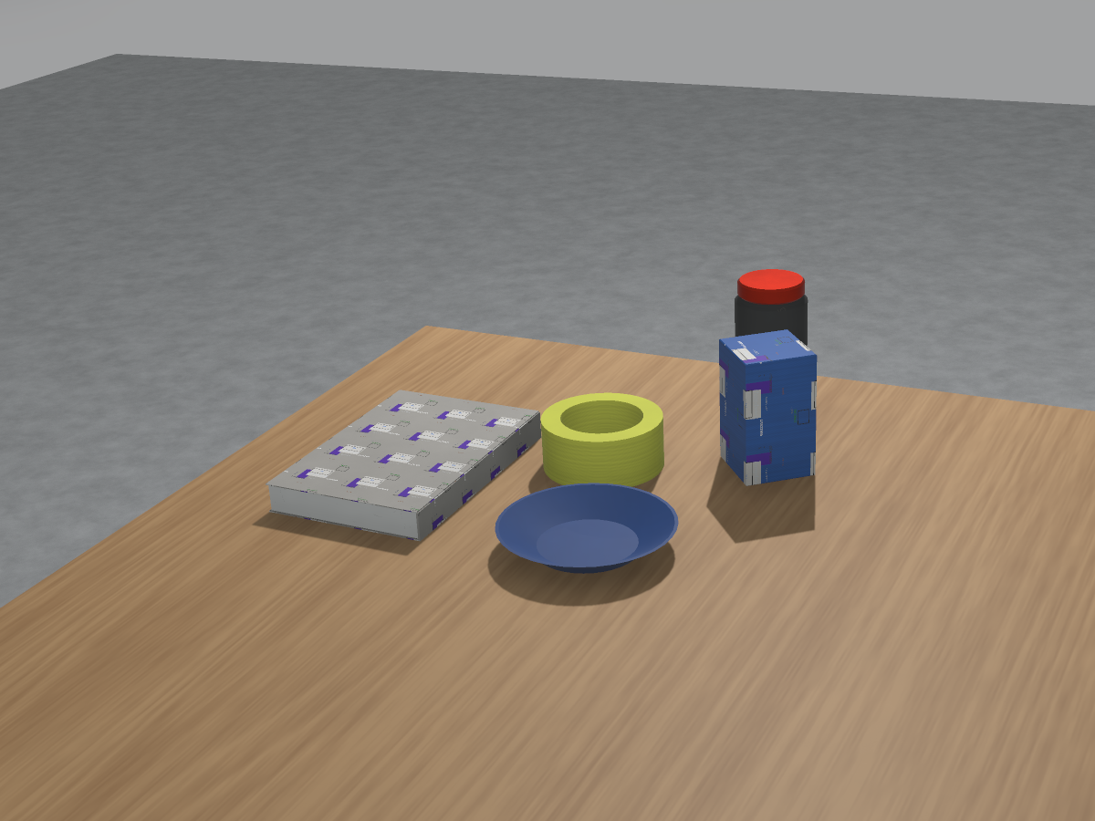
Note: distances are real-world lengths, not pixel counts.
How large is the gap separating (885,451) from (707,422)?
177 millimetres

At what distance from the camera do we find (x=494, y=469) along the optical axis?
1523 millimetres

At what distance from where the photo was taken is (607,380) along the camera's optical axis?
5.664ft

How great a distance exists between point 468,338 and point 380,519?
18.35 inches

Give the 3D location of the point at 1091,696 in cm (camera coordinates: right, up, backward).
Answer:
(37.6, -19.8, -115.3)

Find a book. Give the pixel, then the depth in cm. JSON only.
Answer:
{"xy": [405, 464], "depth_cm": 149.6}

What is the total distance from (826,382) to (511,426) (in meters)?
0.34

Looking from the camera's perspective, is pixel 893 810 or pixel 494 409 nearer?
pixel 893 810

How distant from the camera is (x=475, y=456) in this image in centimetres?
150.4

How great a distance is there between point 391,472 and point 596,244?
3.11 m

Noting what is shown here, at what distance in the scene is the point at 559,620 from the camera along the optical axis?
4.215 feet

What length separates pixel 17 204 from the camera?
5209 millimetres

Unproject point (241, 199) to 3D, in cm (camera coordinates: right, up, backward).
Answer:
(-94.1, 65.0, -513.5)

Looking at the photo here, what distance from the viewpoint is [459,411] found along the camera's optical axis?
1.60 meters

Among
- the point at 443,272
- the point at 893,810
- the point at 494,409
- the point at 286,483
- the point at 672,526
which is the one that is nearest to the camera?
the point at 893,810

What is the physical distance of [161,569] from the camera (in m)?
1.40

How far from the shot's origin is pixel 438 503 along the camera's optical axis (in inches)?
56.58

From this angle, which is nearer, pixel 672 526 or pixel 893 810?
pixel 893 810
